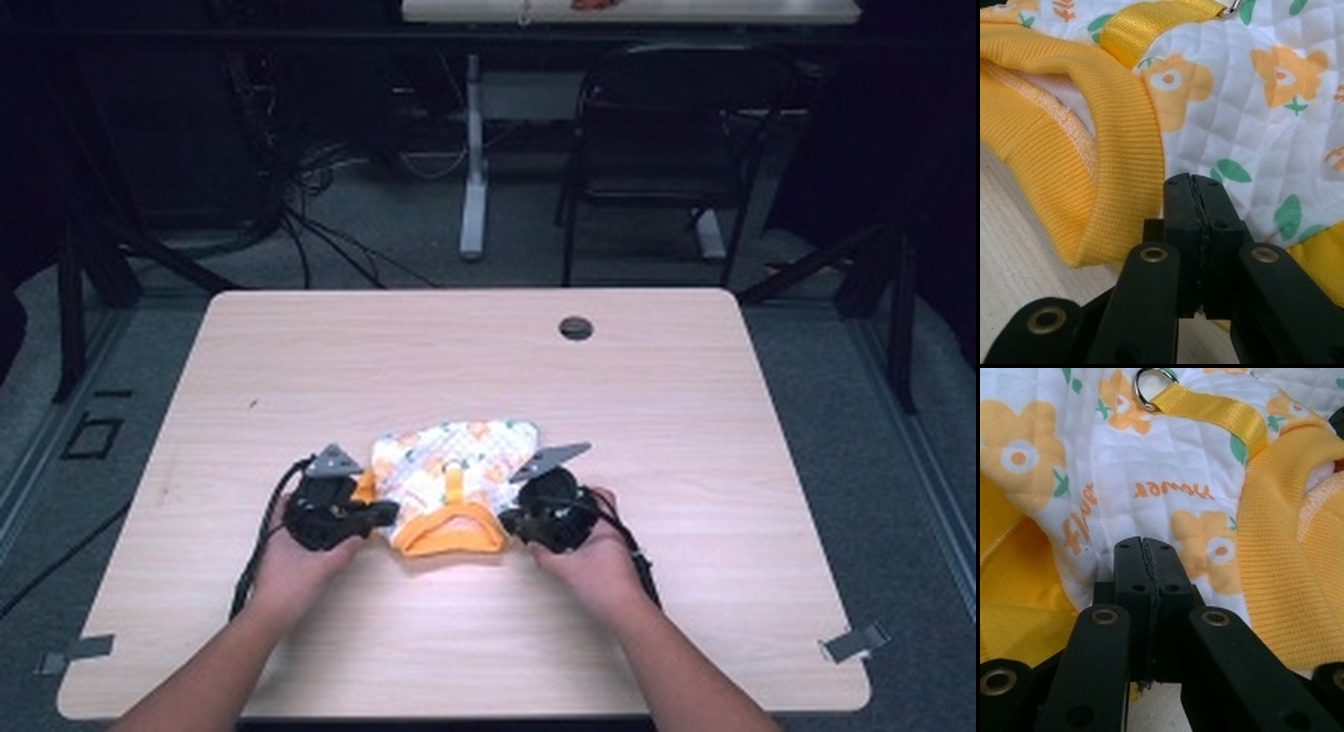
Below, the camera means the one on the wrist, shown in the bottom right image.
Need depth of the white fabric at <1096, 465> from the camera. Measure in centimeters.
10.6cm or so.
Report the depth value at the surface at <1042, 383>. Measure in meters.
Depth: 0.087m.
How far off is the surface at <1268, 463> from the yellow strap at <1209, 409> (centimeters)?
The distance is about 2.9cm.
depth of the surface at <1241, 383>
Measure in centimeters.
Around 14.9cm.
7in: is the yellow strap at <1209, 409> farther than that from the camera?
no
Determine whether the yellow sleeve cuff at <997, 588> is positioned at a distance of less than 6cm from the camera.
no
